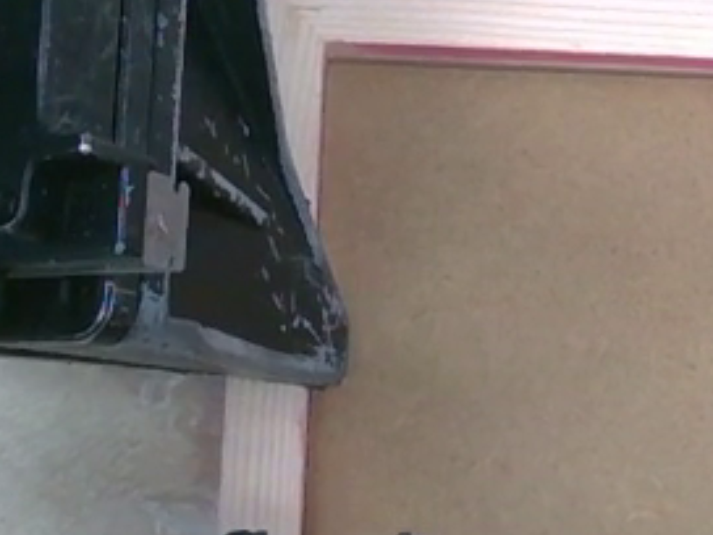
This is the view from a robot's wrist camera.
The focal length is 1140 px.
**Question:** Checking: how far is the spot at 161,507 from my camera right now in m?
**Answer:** 0.214 m.

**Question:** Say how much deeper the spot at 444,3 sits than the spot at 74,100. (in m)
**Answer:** 0.101 m.

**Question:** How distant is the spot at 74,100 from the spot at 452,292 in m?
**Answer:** 0.110 m.

